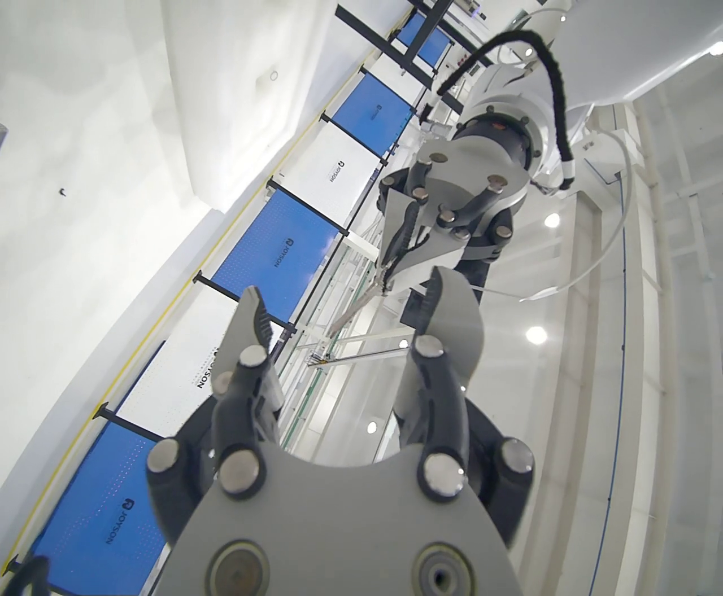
How far from the camera would you say the spot at 152,353 is (m)? Round it. Answer in JSON.

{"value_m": 2.5}

What's the camera's distance to the spot at 279,86 (m)? Round it. Answer in JSON.

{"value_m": 0.3}

Depth estimate for the spot at 383,409, please. Answer in m. Round it. Answer in JSON.

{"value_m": 4.8}

How far off is the spot at 574,383 from whoever took this picture (m)? Round it. Answer in JSON.

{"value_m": 3.1}

Let me know how far beyond the spot at 184,82 the spot at 353,358 sits along the viewing direction. Answer in m. Round it. Answer in JSON.

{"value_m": 4.5}

